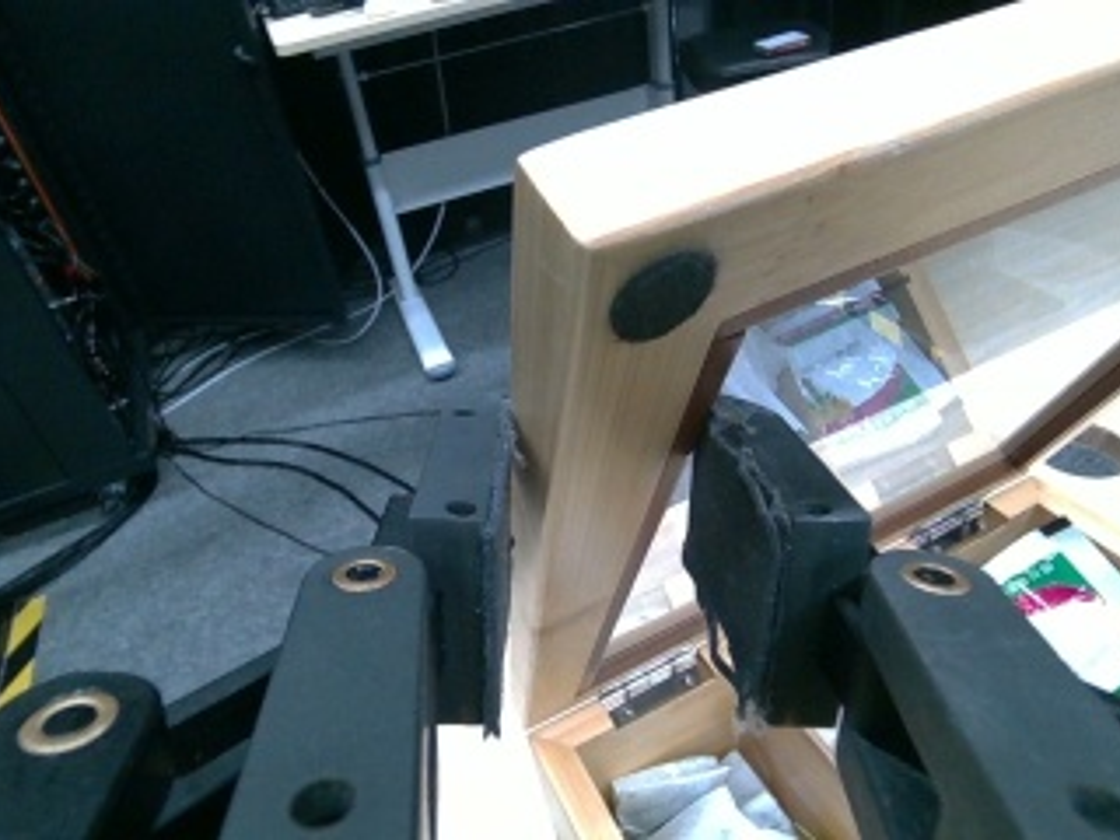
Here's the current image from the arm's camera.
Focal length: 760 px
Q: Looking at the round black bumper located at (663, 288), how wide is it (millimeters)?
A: 13 mm wide.
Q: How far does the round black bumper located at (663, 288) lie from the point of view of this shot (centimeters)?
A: Depth: 7.7 cm.
